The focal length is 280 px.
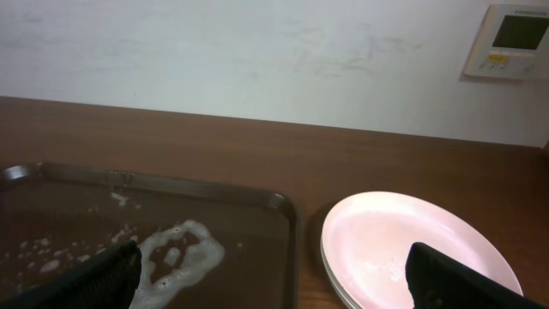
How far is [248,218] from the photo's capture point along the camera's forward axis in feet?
1.15

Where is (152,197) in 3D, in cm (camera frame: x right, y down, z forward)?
(-16.0, 5.9, 37.2)

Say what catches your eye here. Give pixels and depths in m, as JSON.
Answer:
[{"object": "white control panel", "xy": [515, 39], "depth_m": 0.509}]

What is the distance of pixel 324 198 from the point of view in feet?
1.32

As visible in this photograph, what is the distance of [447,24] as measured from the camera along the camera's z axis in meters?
0.52

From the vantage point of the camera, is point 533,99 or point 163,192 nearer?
point 163,192

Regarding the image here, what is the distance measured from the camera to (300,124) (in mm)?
630

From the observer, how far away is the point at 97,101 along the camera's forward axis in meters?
0.64

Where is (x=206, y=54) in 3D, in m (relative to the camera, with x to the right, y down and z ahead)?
(-0.136, -0.205, 0.575)

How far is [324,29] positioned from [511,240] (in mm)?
447

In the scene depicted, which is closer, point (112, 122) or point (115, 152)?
point (115, 152)

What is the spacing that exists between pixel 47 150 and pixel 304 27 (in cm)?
50.5

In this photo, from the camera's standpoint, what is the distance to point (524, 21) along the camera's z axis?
49.5 centimetres

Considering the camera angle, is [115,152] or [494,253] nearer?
[494,253]

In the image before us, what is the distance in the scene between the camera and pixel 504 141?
0.62 m

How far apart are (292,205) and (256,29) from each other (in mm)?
366

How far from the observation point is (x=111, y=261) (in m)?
0.08

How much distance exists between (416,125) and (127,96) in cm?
65.6
